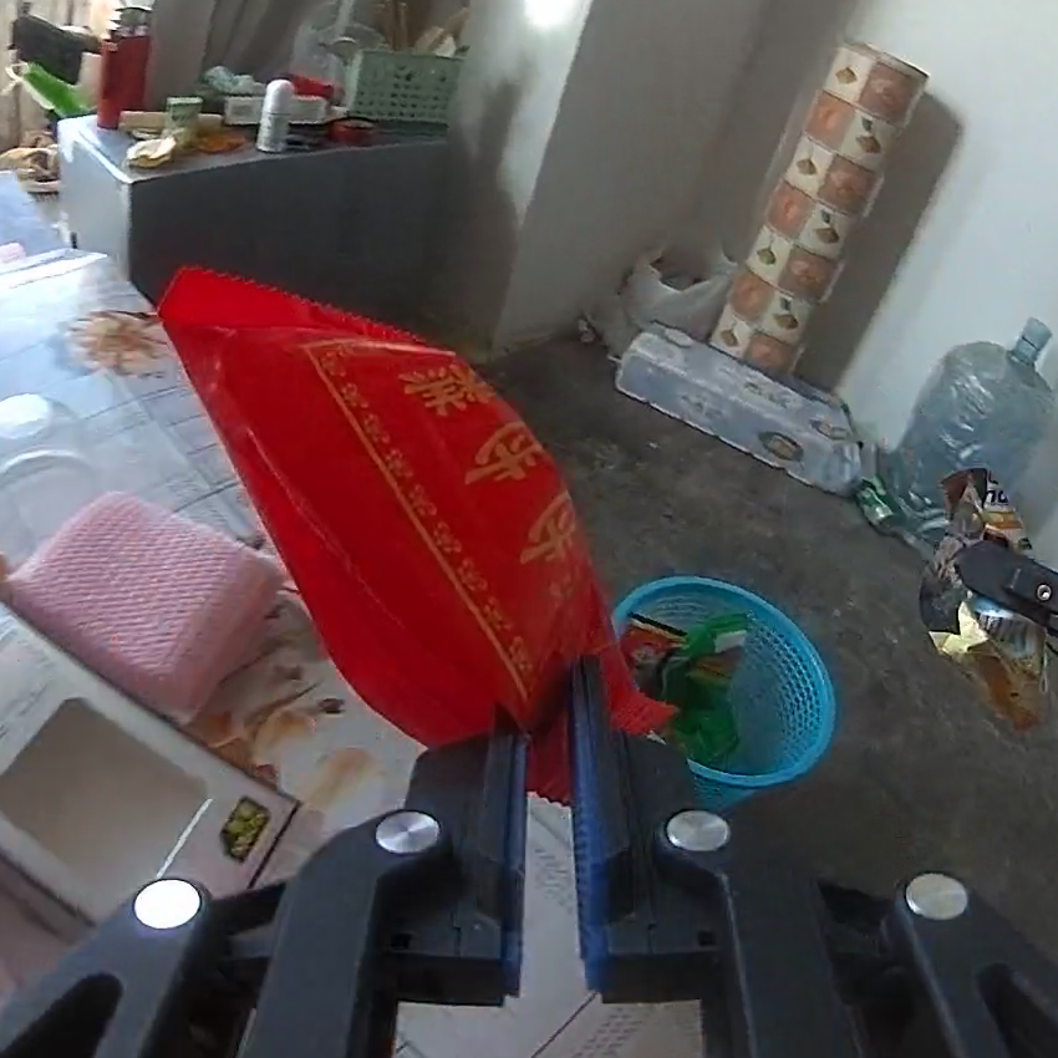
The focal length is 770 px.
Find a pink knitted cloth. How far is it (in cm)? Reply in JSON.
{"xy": [145, 594], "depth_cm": 28.2}
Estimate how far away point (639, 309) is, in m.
1.578
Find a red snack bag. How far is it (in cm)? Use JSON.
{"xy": [421, 520], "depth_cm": 9.9}
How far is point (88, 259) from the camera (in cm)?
52.6
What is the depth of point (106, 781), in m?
0.219
